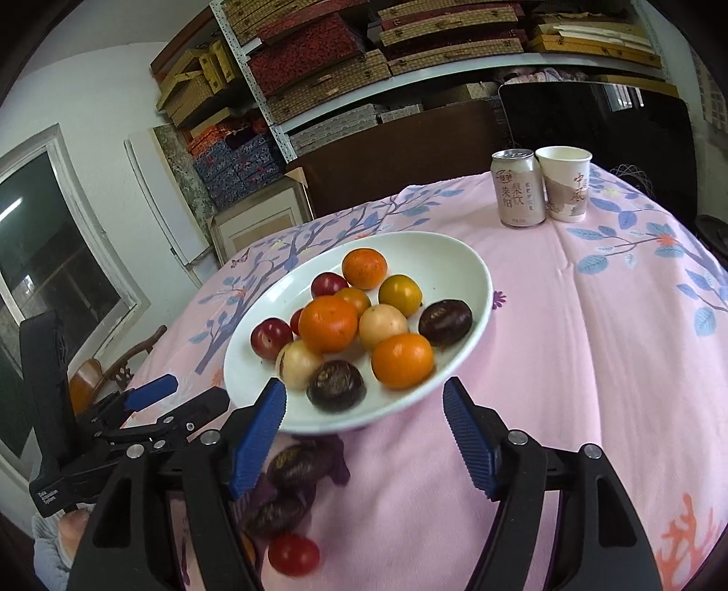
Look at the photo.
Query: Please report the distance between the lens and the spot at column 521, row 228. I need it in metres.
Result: 0.297 m
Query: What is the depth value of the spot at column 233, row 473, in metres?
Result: 0.063 m
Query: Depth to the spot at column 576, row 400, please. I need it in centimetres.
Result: 13.1 cm
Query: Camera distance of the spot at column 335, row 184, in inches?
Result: 43.3 in
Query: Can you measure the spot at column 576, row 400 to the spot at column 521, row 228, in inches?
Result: 9.3 in
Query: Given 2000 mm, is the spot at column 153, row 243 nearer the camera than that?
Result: yes
